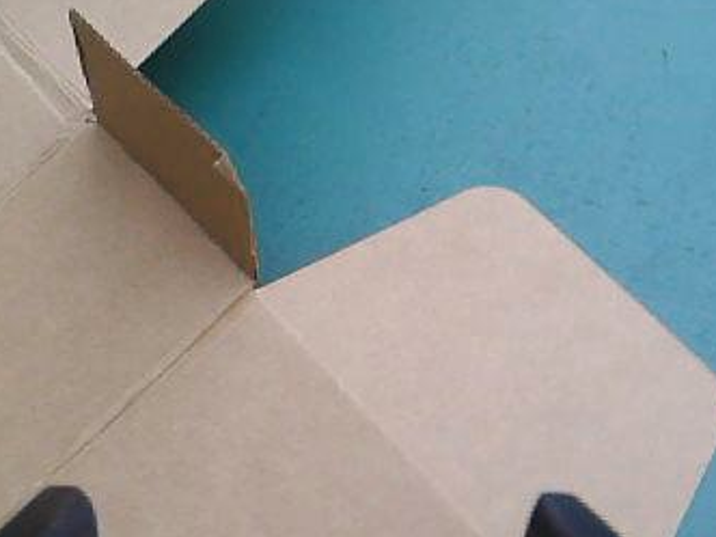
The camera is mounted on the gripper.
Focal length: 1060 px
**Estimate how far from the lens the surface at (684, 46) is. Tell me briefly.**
The surface at (684, 46) sits about 46.3 centimetres away.

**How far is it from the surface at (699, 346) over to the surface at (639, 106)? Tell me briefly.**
approx 10.5 centimetres

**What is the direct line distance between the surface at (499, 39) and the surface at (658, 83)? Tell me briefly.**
6.9 centimetres or so.

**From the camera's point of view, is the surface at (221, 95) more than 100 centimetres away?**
no

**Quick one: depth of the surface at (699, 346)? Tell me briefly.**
Around 41.6 centimetres.

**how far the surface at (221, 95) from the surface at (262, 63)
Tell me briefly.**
Around 2.3 centimetres, point to point.

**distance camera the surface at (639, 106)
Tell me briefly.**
It's about 45.4 centimetres away.

